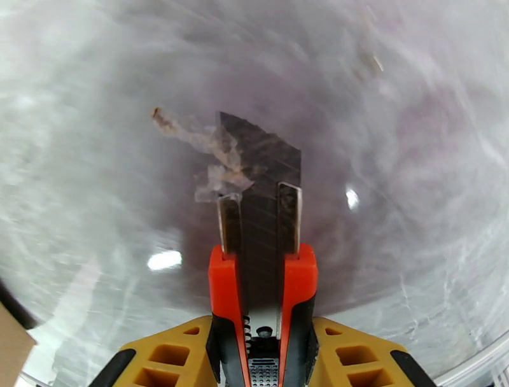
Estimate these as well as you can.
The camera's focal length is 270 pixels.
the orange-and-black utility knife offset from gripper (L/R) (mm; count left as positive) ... 2
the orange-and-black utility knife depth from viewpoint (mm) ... 80
